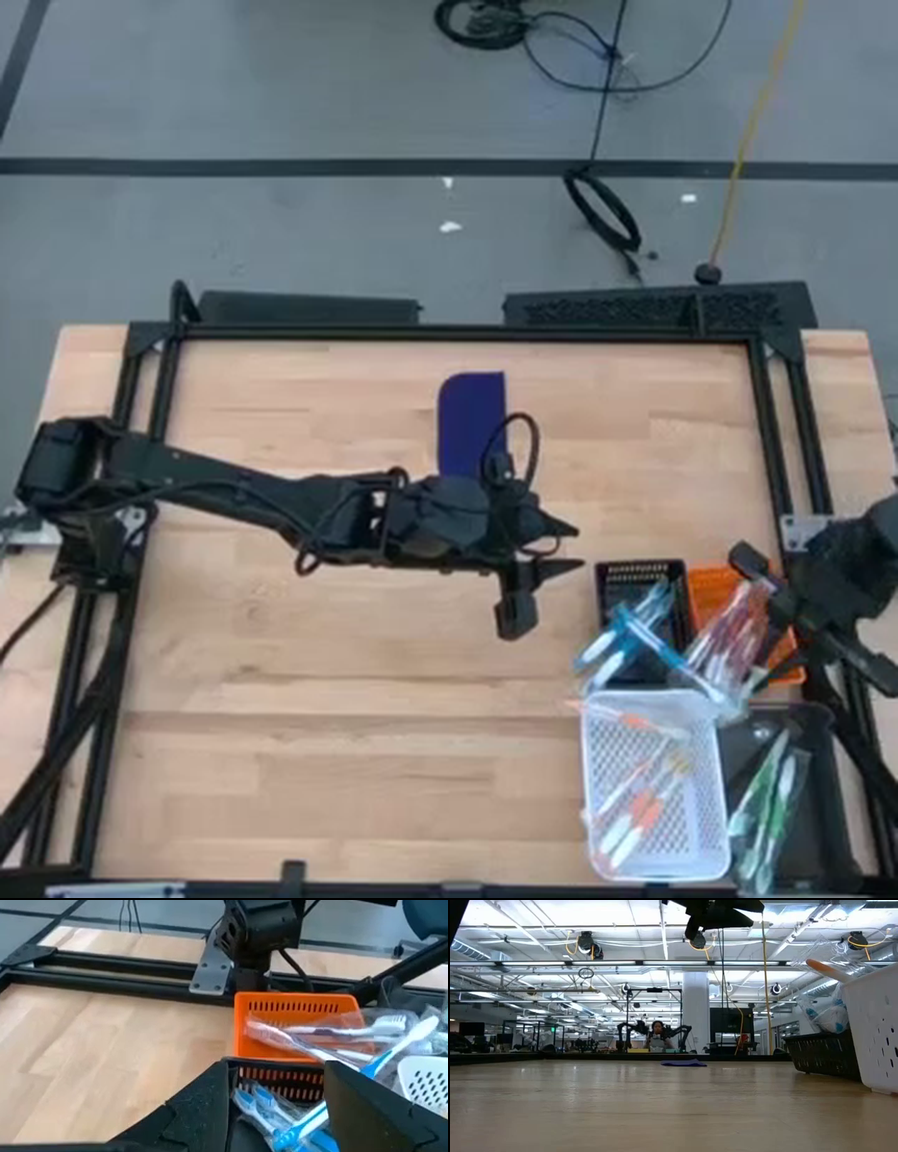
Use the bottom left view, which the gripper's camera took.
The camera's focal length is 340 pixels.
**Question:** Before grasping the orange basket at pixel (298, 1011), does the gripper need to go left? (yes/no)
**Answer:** No.

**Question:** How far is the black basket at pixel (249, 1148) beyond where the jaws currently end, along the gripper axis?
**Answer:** 0.165 m or so.

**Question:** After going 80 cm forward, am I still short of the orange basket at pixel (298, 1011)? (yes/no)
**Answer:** No.

